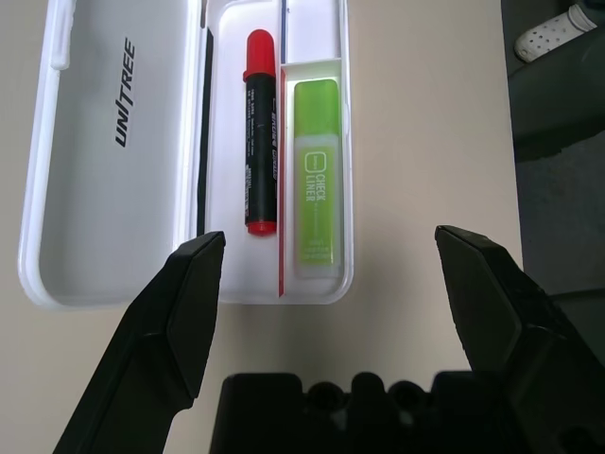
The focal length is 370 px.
As far as I can tell, the marker at (259, 76) is 21.4 centimeters from the camera.
For the marker at (259, 76), the width is 1.6 centimeters.
